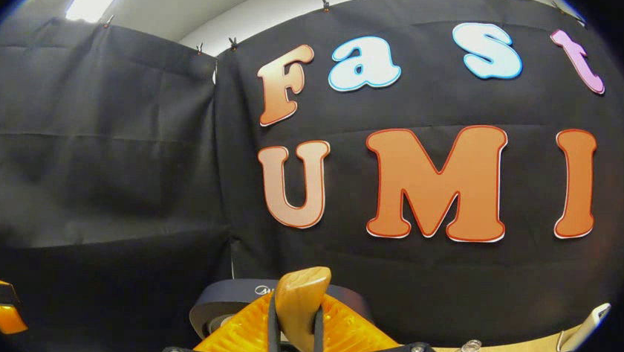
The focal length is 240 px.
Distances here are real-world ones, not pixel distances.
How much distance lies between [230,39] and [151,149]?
2.595 ft

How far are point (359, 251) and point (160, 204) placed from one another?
0.699 m

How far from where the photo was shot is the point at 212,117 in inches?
39.58

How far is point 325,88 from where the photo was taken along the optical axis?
0.715 m

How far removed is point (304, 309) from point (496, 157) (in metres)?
0.578

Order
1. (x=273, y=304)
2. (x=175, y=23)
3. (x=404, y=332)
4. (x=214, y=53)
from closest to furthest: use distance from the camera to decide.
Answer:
(x=273, y=304), (x=404, y=332), (x=214, y=53), (x=175, y=23)

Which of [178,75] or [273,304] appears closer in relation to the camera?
[273,304]

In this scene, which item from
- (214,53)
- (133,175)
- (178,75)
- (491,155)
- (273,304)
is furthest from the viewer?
(214,53)

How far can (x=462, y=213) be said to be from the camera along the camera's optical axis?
1.592 feet

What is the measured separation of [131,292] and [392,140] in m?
0.996

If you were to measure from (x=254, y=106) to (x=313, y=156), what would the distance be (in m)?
0.384

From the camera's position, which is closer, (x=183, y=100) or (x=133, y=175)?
(x=133, y=175)

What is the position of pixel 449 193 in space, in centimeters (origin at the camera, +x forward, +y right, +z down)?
(50.5, 33.4, 4.3)

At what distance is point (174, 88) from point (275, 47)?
18.65 inches

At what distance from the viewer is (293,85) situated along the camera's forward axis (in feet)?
2.567

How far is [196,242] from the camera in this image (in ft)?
2.661

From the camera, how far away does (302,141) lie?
0.747 meters

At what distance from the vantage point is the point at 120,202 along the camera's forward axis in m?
0.598

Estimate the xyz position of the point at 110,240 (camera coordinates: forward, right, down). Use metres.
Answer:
(0.529, -0.640, 0.226)

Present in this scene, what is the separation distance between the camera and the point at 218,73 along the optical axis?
104.1 cm

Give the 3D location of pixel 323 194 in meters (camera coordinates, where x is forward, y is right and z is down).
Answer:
(0.698, 0.034, 0.062)

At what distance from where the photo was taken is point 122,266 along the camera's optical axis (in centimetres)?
54.4

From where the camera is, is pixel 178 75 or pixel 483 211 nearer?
pixel 483 211
